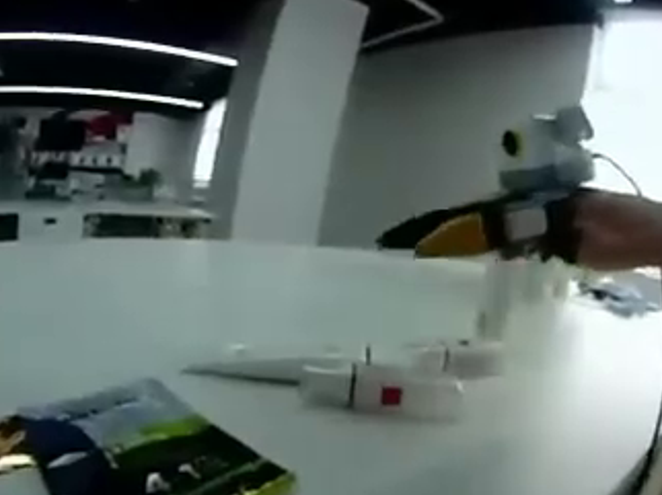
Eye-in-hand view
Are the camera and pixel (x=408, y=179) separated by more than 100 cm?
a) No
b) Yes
b)
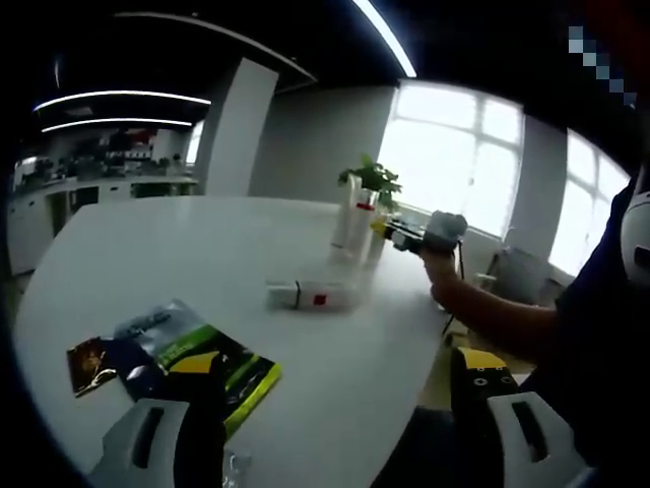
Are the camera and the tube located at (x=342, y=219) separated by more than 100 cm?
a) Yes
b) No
b)
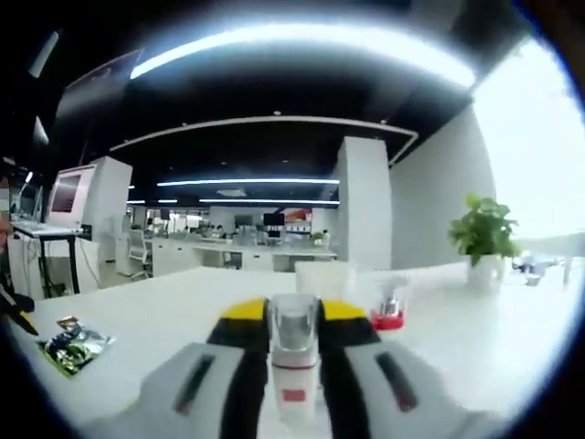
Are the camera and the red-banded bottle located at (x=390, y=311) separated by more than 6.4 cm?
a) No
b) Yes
b)
